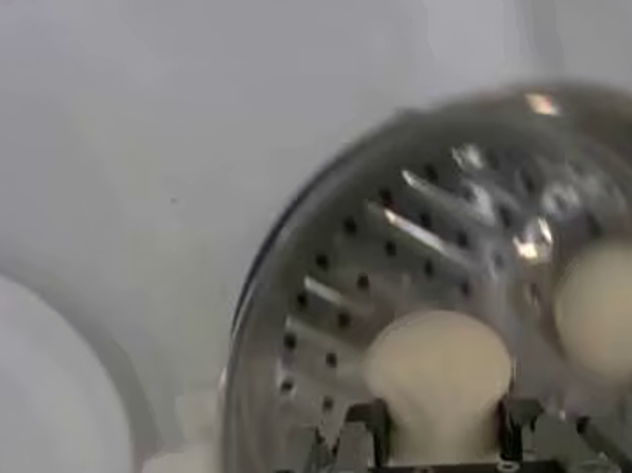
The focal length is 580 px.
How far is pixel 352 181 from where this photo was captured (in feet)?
1.00

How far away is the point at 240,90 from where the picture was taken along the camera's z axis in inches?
17.56

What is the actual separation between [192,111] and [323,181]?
18.2 cm

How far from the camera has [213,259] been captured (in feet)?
1.50

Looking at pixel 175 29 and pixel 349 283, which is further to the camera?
pixel 175 29

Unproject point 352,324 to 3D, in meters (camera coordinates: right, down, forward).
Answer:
(0.021, 0.048, 0.313)

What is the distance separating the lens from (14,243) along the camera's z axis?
441 millimetres

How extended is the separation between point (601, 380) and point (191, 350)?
0.30 meters

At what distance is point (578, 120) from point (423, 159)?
8.3cm

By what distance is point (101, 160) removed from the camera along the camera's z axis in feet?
1.45

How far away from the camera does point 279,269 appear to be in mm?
300

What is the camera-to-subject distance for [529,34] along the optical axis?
1.515 ft

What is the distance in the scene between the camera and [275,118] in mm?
451

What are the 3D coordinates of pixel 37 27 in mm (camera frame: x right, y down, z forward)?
(-180, -137, 429)

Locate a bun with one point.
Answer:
[437,366]

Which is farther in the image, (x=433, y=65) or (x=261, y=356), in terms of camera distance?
(x=433, y=65)

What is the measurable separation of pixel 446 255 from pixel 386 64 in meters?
0.20
